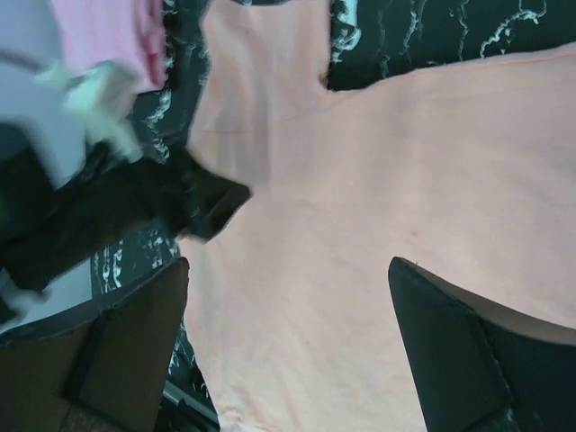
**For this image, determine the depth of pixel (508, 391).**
68 millimeters

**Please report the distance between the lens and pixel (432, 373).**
105 millimeters

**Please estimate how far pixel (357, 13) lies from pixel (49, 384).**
358 millimeters

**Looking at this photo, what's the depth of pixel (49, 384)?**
64 millimeters

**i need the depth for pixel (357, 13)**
324 millimeters

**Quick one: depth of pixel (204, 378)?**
537 millimeters

